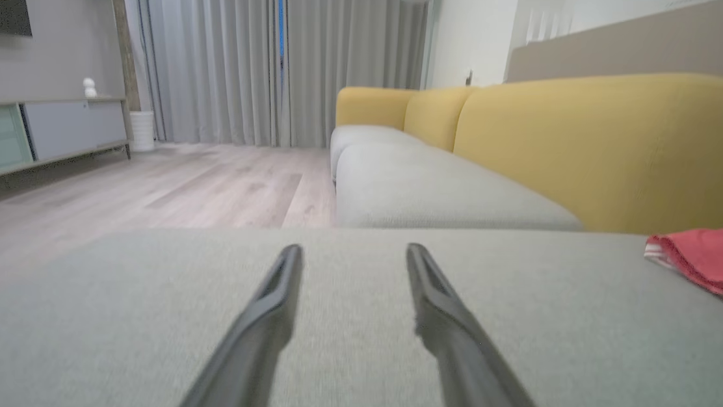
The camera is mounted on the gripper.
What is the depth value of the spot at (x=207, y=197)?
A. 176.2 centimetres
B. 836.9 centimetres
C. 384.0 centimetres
A
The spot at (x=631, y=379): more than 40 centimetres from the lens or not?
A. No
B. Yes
A
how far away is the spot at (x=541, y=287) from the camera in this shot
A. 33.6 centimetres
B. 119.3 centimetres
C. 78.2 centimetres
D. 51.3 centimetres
A
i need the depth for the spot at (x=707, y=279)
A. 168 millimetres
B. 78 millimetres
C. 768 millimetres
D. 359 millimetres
D
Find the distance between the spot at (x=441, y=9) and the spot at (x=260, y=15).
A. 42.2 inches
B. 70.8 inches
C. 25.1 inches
B
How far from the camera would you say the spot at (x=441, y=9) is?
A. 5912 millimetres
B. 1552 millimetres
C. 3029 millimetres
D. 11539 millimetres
C
